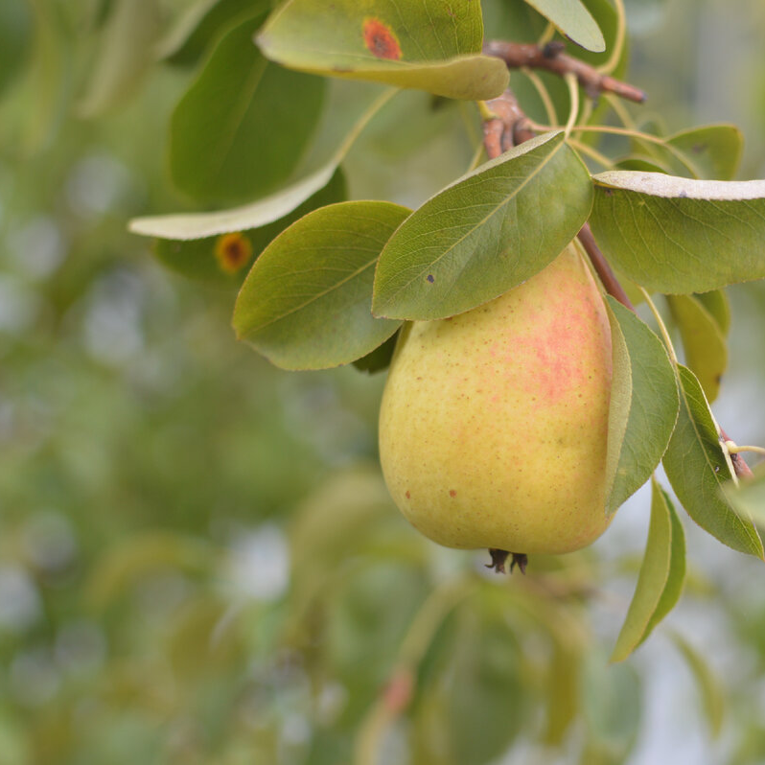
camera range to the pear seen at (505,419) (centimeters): 37
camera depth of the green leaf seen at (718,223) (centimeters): 36
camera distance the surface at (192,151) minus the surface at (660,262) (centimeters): 12
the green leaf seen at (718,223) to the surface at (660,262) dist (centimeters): 2
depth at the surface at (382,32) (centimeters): 34
